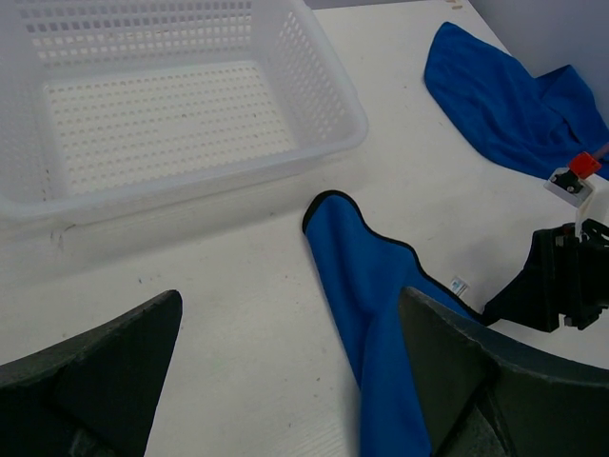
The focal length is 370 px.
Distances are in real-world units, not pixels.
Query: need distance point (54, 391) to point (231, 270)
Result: Straight line: 0.327 m.
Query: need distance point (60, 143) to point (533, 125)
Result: Straight line: 0.686 m.
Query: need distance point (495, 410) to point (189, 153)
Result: Straight line: 0.423 m.
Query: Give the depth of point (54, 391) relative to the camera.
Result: Approximately 0.072 m.
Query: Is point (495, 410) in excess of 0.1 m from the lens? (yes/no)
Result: No
